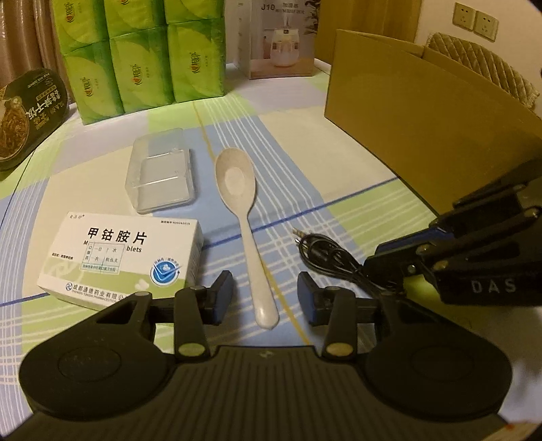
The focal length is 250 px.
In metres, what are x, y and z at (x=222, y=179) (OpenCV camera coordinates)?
(-0.040, -0.032, 0.222)

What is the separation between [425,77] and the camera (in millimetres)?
166

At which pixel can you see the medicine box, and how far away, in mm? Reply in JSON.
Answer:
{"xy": [119, 258], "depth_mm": 143}

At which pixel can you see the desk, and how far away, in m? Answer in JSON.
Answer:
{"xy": [339, 163], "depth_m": 0.258}

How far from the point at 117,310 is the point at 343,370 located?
7.7 cm

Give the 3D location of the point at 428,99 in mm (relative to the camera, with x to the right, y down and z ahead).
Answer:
(144, -104, 175)

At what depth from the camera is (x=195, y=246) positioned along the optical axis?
165 millimetres

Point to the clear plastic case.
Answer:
(159,176)

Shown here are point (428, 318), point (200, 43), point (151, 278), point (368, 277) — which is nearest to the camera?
point (428, 318)

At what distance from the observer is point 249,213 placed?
20.8cm

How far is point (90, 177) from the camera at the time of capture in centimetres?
23.1

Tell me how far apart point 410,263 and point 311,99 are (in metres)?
0.321

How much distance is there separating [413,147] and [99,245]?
0.932ft

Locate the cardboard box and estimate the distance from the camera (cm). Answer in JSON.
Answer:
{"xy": [423, 119], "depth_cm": 18.9}

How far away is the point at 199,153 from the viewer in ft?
0.850

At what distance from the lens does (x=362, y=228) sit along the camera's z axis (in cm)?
20.2

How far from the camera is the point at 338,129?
1.012 ft

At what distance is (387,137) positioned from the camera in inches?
9.52

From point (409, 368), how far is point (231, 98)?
39.0 cm

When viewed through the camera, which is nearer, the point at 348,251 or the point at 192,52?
the point at 348,251

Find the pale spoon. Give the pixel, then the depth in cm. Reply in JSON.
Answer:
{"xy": [242, 210], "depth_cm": 20.6}

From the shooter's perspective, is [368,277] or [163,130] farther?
[163,130]
